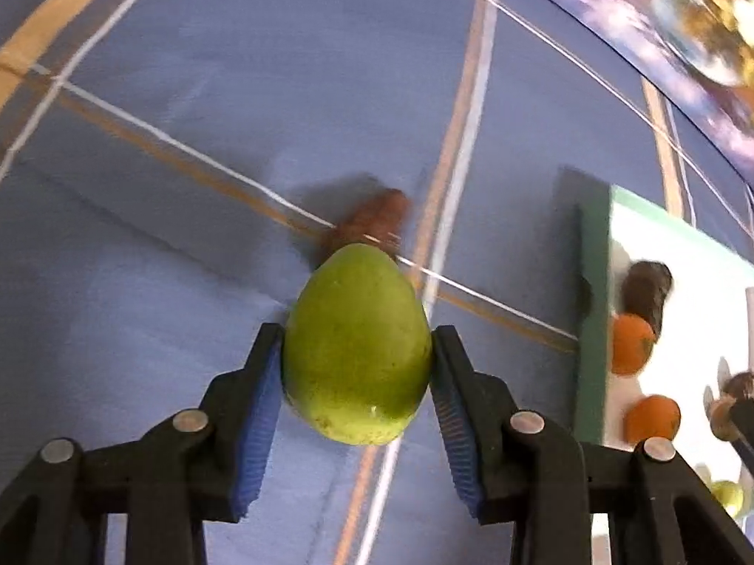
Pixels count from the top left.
Question: To centre the small orange @ [633, 337] in the frame, would a left or right pan of the camera help?
Answer: Right.

Question: Suppose a light puff of air blows the small orange @ [633, 337] slightly toward the camera's left. Do the small orange @ [633, 337] and the smooth green pear-shaped fruit @ [358, 334] end up further apart or closer together?
Answer: Closer together.

Question: To stretch a string straight from the camera to one object, which needs the longer string, the small orange @ [633, 337] or the smooth green pear-shaped fruit @ [358, 334]?
Answer: The small orange.

